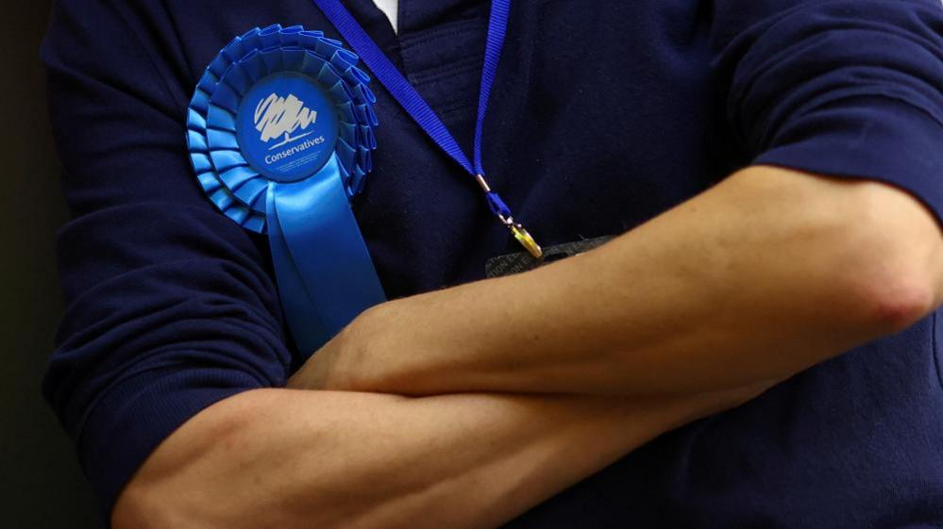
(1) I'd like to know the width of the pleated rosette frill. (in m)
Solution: Edge to edge, the pleated rosette frill spans 0.098m.
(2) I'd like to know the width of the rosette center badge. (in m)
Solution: Edge to edge, the rosette center badge spans 0.050m.
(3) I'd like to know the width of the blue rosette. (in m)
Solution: Edge to edge, the blue rosette spans 0.087m.
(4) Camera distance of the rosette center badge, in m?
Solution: Looking through the camera, the rosette center badge is about 0.828m away.
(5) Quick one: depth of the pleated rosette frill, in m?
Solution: The distance between the lens and the pleated rosette frill is 0.825m.
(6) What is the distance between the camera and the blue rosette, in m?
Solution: Seen from the camera, the blue rosette lies at a depth of 0.828m.
